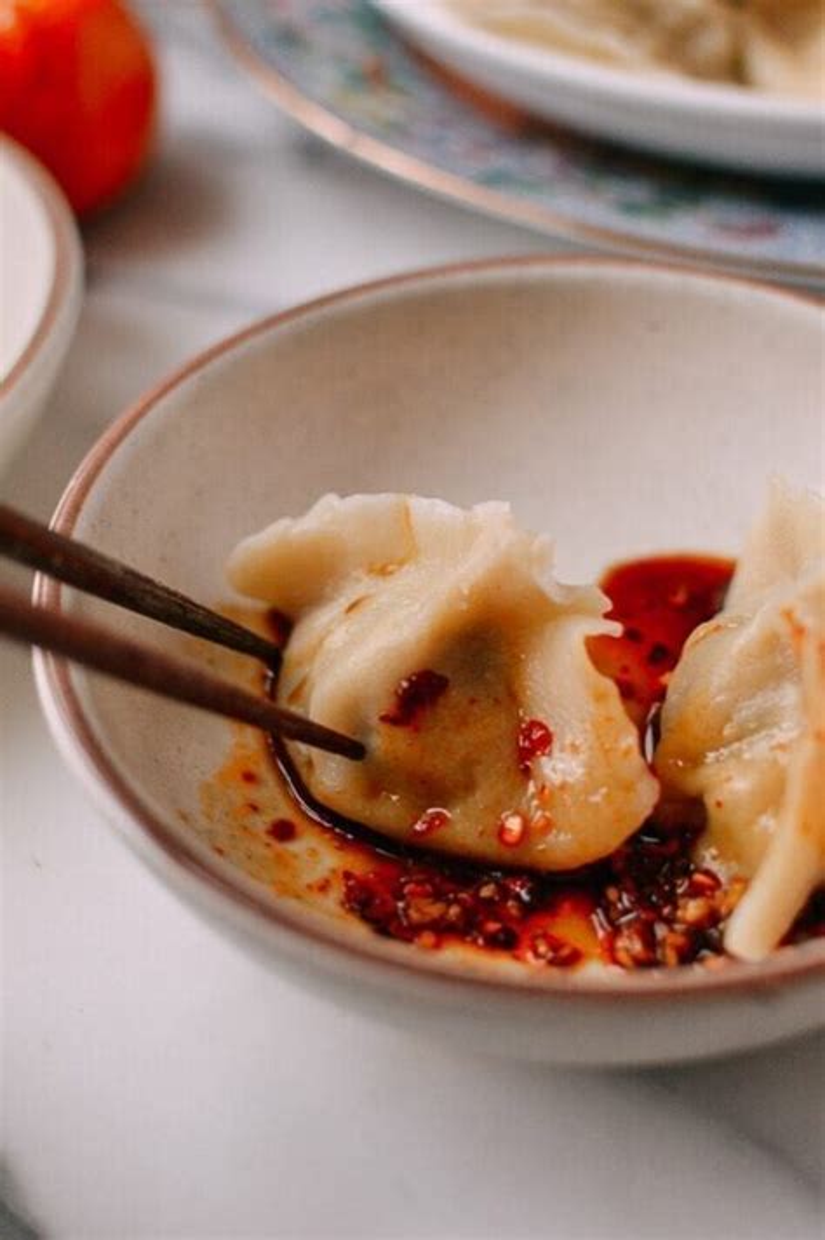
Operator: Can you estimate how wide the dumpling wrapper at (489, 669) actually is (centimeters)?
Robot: 4.0 centimetres.
